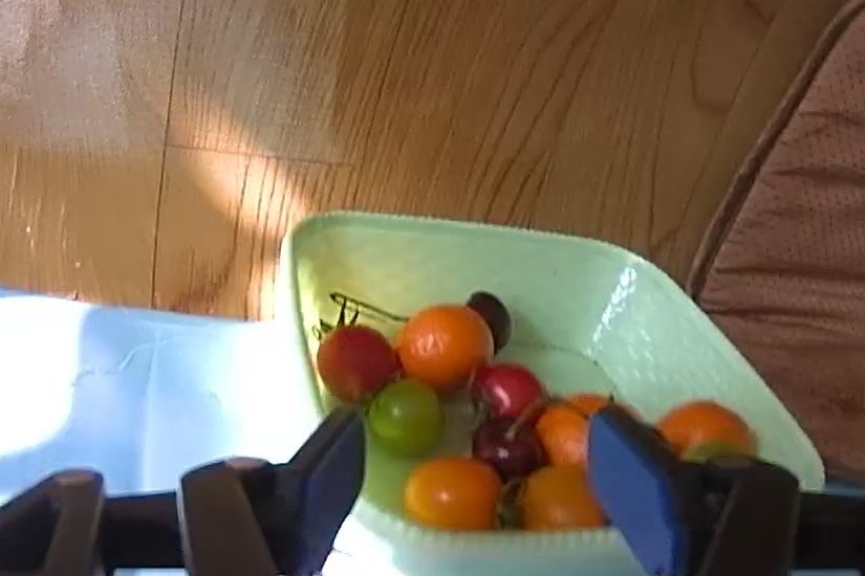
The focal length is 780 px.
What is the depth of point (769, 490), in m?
0.093
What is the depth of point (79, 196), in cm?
31.1
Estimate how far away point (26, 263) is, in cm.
29.4
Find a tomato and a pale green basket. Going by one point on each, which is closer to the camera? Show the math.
Tomato: at (449, 491), depth ≈ 22.5 cm
Pale green basket: at (601, 320), depth ≈ 36.3 cm
Depths: 22.5 < 36.3
Closer to the camera: tomato
